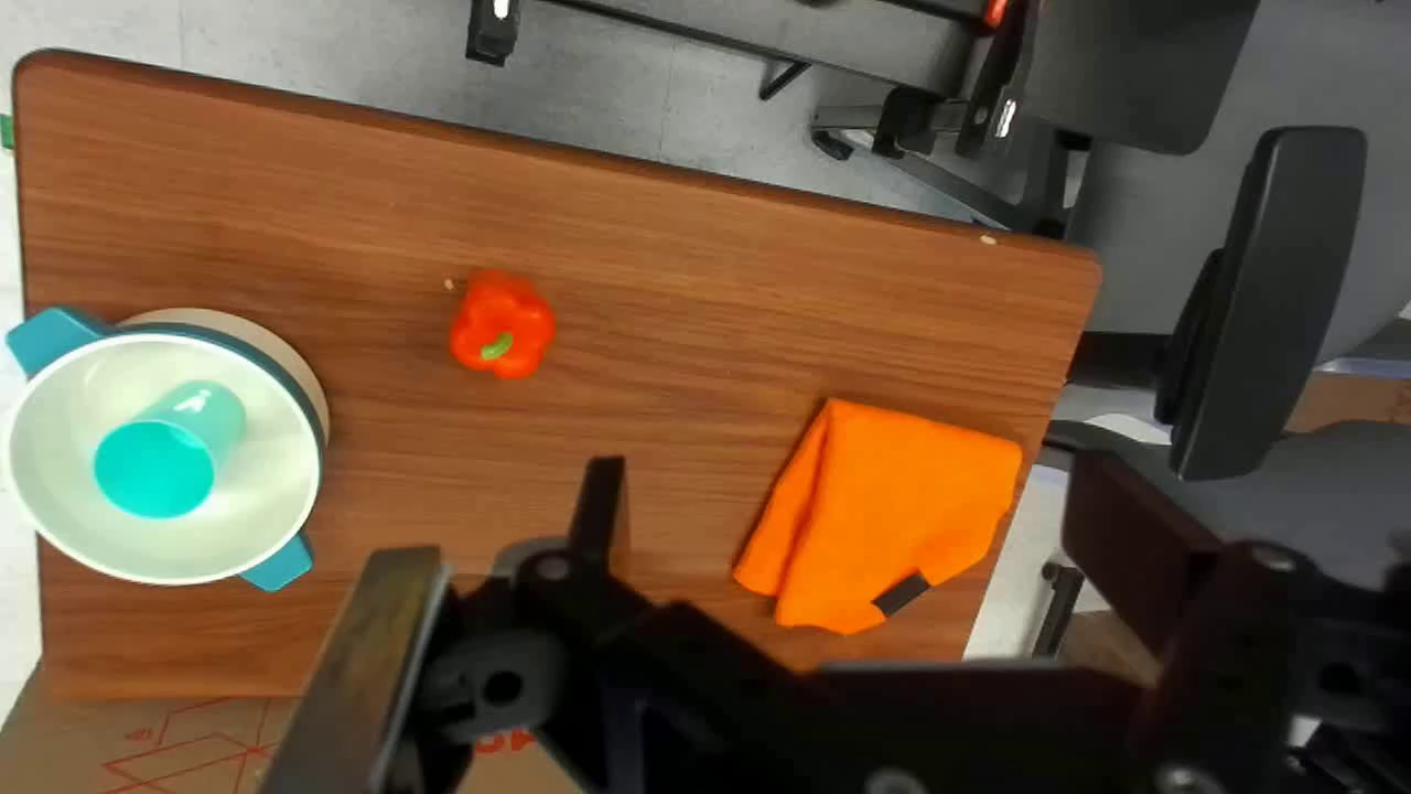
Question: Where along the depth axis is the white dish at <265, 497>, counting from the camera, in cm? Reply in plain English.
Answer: The white dish at <265, 497> lies at roughly 41.2 centimetres from the camera.

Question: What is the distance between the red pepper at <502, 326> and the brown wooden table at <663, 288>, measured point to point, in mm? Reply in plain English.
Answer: The segment joining the red pepper at <502, 326> and the brown wooden table at <663, 288> has a length of 104 millimetres.

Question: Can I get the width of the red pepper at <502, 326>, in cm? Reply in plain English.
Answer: To grasp the red pepper at <502, 326>, the gripper must open about 4.6 centimetres.

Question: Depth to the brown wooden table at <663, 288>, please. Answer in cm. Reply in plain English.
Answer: The brown wooden table at <663, 288> lies at roughly 44.8 centimetres from the camera.

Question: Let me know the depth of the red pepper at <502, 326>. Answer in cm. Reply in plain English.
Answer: From the lens, the red pepper at <502, 326> is about 37.7 centimetres away.

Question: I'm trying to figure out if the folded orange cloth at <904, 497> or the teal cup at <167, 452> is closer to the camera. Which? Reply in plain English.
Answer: In this photo, of the folded orange cloth at <904, 497> and the teal cup at <167, 452>, the one closer to the camera is the teal cup.

